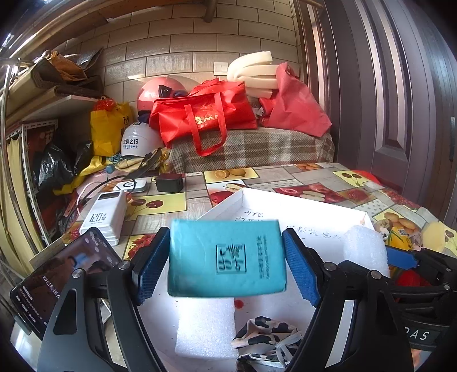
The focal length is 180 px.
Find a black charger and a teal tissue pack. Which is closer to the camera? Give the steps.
Black charger: pixel (170, 183), depth ≈ 42.2 cm
Teal tissue pack: pixel (226, 257), depth ≈ 9.2 cm
Compare the depths: 9.2 < 42.2
Answer: teal tissue pack
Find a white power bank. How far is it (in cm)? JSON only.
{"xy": [106, 215], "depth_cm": 24.6}
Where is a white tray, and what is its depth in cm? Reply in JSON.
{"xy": [314, 206], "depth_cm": 27.8}
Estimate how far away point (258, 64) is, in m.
0.617
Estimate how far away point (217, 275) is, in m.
0.087
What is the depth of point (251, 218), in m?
0.309
